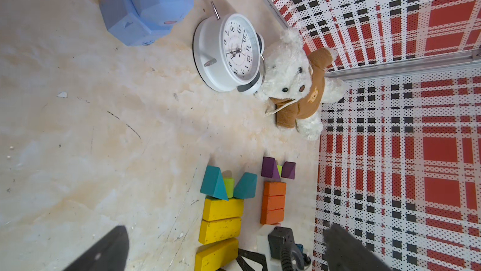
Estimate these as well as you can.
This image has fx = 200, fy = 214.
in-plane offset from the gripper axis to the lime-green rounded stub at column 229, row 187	right 0.2 in / down 6.5 in
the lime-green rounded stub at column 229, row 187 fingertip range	10.3 in
